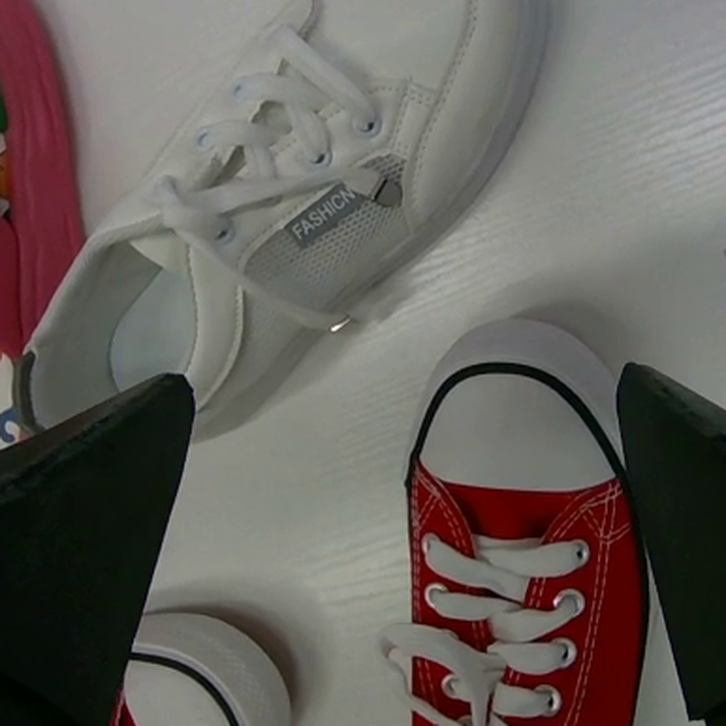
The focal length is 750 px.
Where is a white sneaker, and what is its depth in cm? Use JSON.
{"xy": [363, 119], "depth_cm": 23.7}
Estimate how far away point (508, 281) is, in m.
0.280
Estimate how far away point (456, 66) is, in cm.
23.7
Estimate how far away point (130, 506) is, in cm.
11.8
